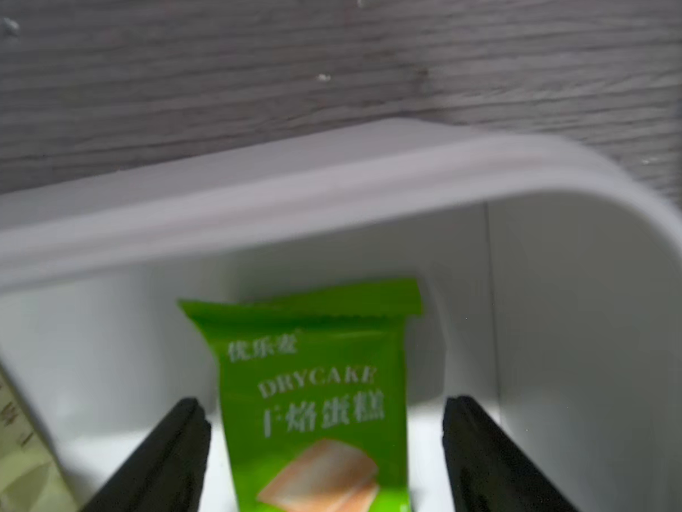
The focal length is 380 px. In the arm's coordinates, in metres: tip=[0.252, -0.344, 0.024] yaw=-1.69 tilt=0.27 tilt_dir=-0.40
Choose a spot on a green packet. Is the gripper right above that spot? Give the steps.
Green packet: pixel (310, 354)
Going straight down, the gripper lands at: (314, 423)
Error right in the image ~ -0.002 m
Error up in the image ~ 0.021 m
Image right, in the arm's axes = (cos(yaw), sin(yaw)) = (cos(-1.69), sin(-1.69)) = (-0.119, -0.993)
Image up, in the arm's axes = (-sin(yaw), cos(yaw)) = (0.993, -0.119)
Move = error right * image right + error up * image up = -0.002 * (-0.119, -0.993) + 0.021 * (0.993, -0.119) = (0.021, -0.001) m
New position = tip + move = (0.252, -0.344) + (0.021, -0.001) = (0.273, -0.345) m
Distance to move = sqrt(0.021**2 + (-0.001)**2) = 0.021 m
Lined up (within 0.02 m)? 0.021 >= 0.02, so no
